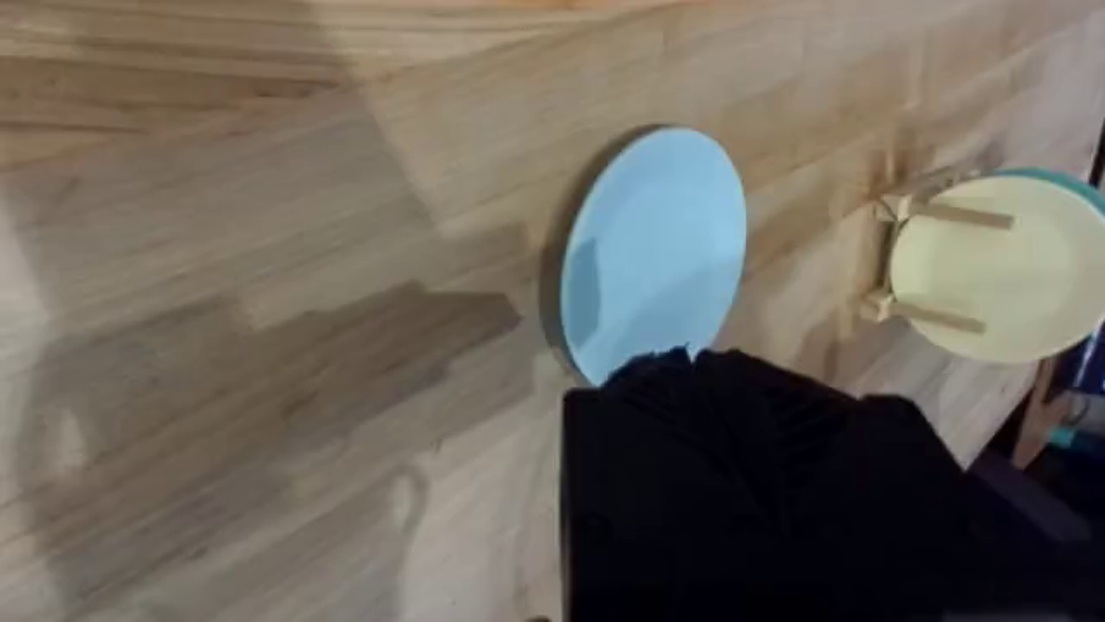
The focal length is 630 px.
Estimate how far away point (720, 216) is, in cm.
28.5
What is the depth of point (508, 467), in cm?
25.3
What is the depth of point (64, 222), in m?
0.14
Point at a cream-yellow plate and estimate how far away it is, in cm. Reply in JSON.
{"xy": [1000, 268], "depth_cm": 37.8}
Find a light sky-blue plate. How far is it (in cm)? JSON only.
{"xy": [656, 251], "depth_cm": 26.7}
